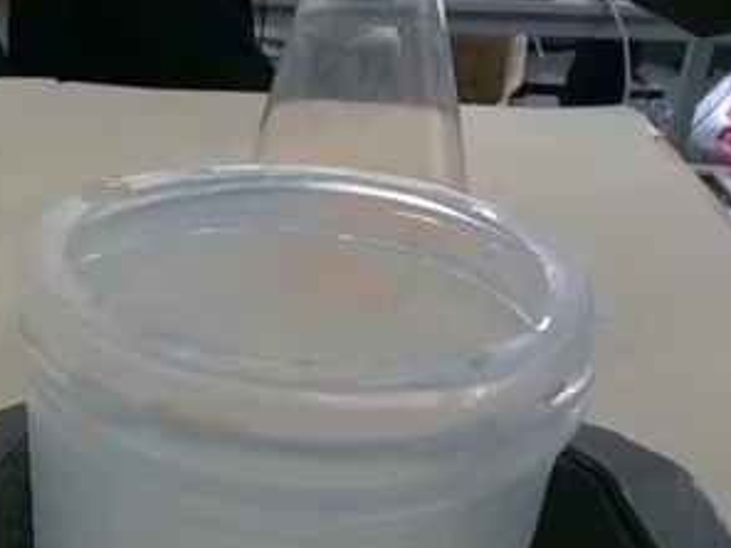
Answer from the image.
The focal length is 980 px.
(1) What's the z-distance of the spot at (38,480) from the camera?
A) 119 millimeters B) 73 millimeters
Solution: B
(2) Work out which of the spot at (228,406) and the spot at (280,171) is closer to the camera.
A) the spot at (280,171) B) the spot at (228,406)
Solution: B
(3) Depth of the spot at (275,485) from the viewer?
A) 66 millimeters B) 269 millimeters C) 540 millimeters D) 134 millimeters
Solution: A
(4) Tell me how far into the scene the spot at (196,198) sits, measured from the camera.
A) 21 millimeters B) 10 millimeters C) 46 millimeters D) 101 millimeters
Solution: D
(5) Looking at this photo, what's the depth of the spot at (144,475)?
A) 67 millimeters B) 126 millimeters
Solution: A
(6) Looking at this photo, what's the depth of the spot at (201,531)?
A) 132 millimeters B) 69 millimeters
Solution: B
